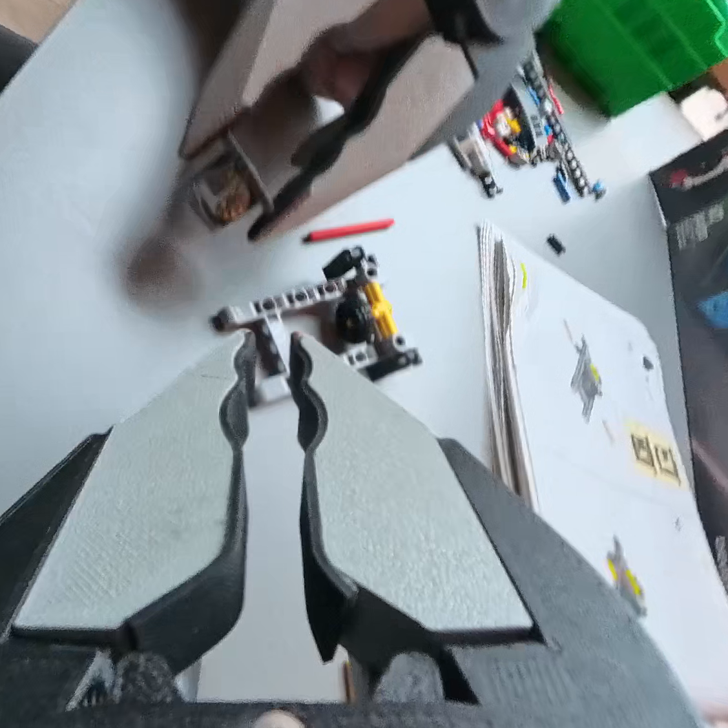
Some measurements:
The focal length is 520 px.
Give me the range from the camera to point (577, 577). 0.076 m.
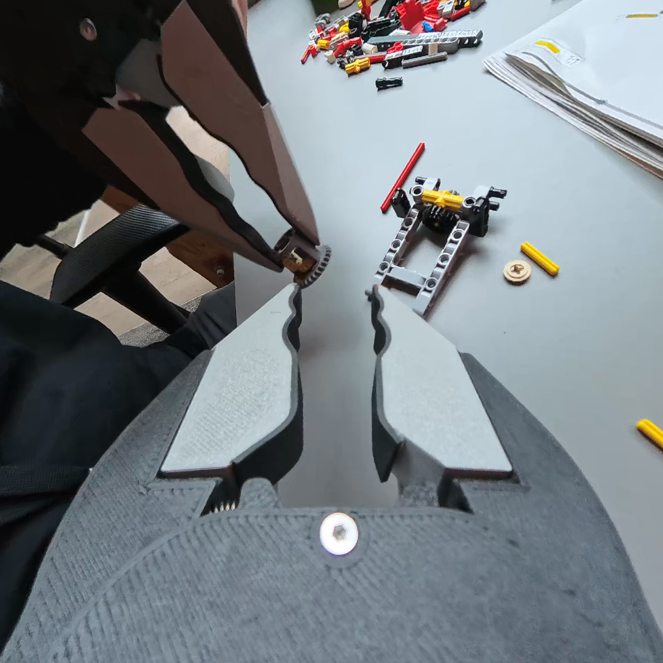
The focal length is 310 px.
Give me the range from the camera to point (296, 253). 0.165 m.
